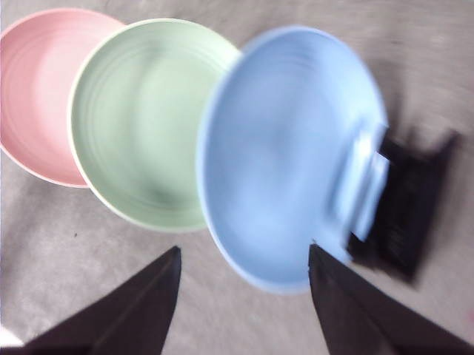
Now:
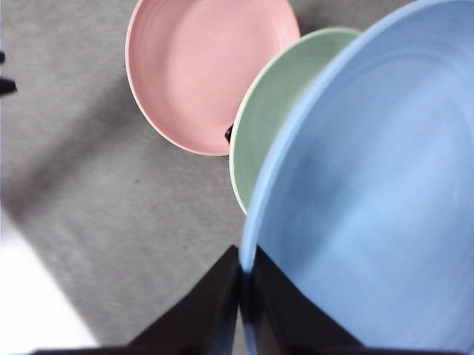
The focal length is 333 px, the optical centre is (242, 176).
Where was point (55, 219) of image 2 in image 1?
[22, 298]
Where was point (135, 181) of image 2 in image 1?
[74, 235]
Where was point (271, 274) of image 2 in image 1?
on the gripper
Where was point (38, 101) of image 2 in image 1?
out of view
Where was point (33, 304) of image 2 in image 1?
out of view
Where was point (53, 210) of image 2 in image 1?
[18, 290]
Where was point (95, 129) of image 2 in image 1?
[31, 204]
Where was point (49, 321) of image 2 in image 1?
out of view
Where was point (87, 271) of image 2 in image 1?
hidden
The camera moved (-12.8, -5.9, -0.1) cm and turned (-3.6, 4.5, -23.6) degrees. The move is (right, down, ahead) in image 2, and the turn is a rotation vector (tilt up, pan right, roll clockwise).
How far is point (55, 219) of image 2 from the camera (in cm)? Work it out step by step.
In image 1: (22, 298)
Lens distortion: small
Corrected for the turn = (22, 298) rotated by (3.6, -4.5, 23.6) degrees = (-43, 174)
Shift in x = -43 - 55 = -98 px
Pixels from centre = -43 - 242 = -285 px
Depth = (focal length * move right - pixels from centre * move ahead) / shift = (333 * (-12.8) - (-285) * (-0.1)) / (-98) = (-4262.4 - 28.5) / (-98) = -4290.9 / (-98) = 43.8 cm
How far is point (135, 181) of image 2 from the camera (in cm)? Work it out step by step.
In image 1: (74, 235)
Lens distortion: small
Corrected for the turn = (74, 235) rotated by (3.6, -4.5, 23.6) degrees = (35, 136)
Shift in x = 35 - 135 = -100 px
Pixels from centre = 35 - 242 = -207 px
Depth = (focal length * move right - pixels from centre * move ahead) / shift = (333 * (-12.8) - (-207) * (-0.1)) / (-100) = (-4262.4 - 20.7) / (-100) = -4283.1 / (-100) = 42.8 cm
